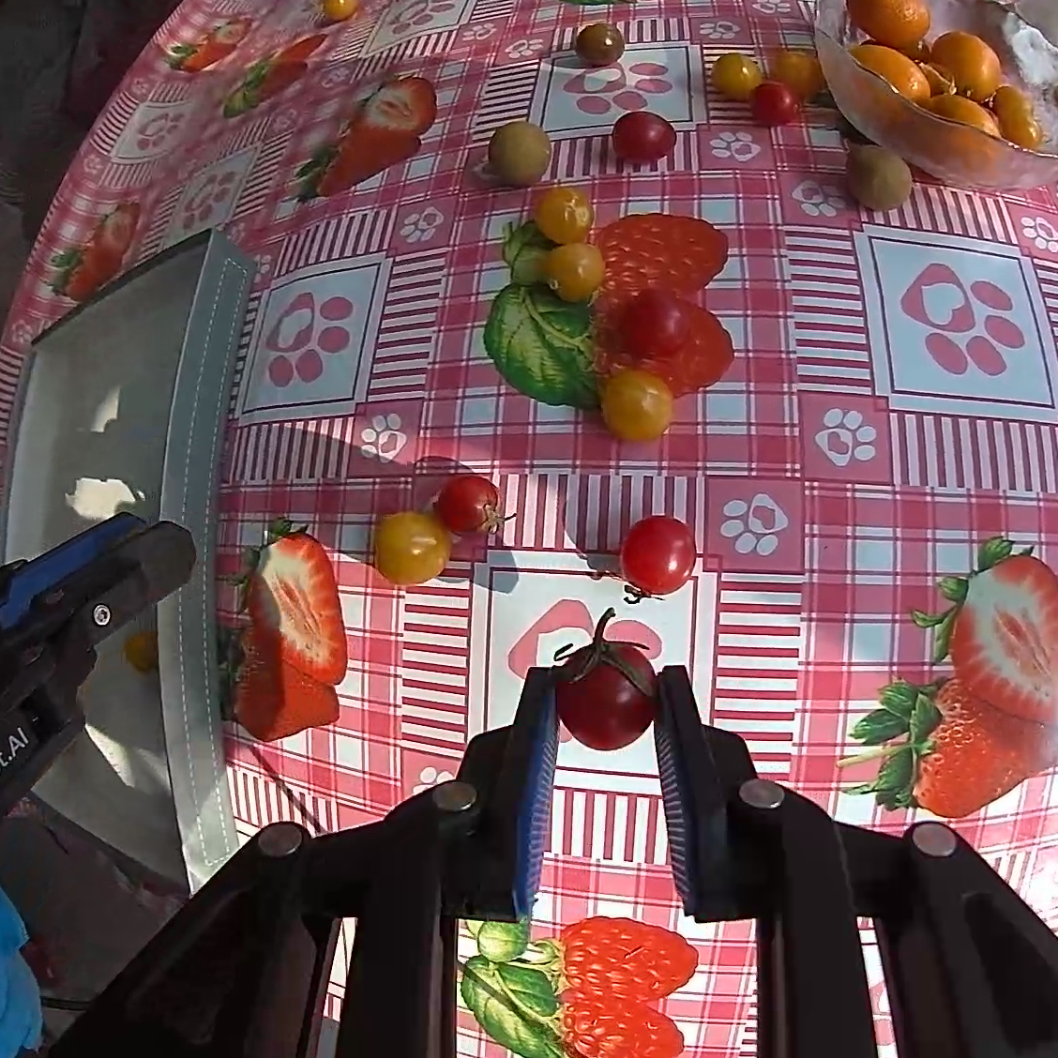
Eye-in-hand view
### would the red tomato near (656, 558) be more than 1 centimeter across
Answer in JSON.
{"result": true}

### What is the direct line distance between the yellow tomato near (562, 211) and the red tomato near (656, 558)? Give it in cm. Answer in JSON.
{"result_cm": 12.3}

